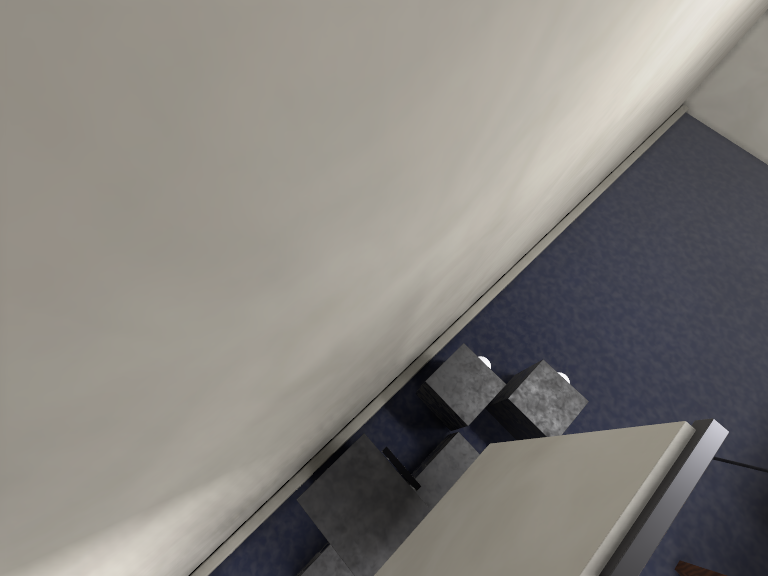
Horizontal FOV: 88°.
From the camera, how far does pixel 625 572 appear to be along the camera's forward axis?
54.7 cm

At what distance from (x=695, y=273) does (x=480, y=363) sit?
6.461ft

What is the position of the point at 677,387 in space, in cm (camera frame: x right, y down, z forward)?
(186.8, 63.3, 251.0)

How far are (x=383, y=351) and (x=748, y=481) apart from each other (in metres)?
2.51

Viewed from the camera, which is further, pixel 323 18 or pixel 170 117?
pixel 323 18

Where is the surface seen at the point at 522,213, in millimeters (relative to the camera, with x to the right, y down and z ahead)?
(485, -261, 1381)

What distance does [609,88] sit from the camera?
95.6cm

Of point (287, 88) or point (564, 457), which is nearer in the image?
point (287, 88)

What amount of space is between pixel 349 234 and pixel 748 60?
410.2cm

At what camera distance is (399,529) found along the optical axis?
5.558 feet

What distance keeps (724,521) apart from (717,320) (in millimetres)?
1254

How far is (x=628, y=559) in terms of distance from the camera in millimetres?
553

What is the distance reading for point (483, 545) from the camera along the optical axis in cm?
89.8

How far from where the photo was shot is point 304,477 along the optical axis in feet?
7.05

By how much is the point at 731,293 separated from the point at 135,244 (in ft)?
11.99

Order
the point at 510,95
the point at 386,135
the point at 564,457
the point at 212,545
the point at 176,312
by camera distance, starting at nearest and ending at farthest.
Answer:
the point at 176,312 < the point at 386,135 < the point at 510,95 < the point at 564,457 < the point at 212,545

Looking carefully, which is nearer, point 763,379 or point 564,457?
point 564,457

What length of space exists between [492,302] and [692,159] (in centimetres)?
225.5

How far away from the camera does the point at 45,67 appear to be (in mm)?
165

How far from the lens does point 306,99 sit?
11.06 inches

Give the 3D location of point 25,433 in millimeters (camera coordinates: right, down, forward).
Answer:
(-292, 118, 321)

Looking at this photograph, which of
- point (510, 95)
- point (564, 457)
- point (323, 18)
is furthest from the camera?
point (564, 457)

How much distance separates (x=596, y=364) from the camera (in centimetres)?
254.4
